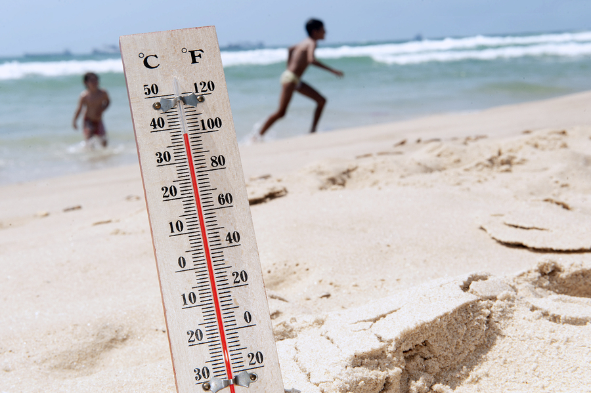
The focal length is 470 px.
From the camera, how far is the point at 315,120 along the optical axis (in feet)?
25.8

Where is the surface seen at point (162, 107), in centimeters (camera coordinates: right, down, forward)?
(-37, -25, 133)

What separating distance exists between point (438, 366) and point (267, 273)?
114 centimetres

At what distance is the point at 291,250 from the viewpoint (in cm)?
266

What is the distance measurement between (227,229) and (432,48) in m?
34.3

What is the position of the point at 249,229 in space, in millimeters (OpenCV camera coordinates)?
(-132, 96, 1356)

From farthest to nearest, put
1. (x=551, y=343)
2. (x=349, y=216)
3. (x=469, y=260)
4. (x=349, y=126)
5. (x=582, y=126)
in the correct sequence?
(x=349, y=126)
(x=582, y=126)
(x=349, y=216)
(x=469, y=260)
(x=551, y=343)

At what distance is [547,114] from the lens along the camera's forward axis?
23.2 feet

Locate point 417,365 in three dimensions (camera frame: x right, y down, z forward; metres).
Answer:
(0.41, 0.56, 1.57)

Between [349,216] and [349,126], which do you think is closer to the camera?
[349,216]

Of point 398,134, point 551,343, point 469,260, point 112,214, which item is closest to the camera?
point 551,343

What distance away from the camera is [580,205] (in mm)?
3158

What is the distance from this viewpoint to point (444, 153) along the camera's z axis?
4.34m

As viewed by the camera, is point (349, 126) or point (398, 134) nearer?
point (398, 134)

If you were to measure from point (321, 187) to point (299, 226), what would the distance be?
34.2 inches

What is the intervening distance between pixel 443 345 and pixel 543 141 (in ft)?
11.6

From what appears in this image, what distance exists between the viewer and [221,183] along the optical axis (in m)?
1.35

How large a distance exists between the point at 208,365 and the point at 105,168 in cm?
537

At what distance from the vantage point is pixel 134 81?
131 centimetres

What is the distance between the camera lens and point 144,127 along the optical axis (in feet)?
4.31

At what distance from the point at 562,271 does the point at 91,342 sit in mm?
2071

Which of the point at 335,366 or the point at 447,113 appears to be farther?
the point at 447,113

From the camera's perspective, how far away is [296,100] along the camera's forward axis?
38.8 feet
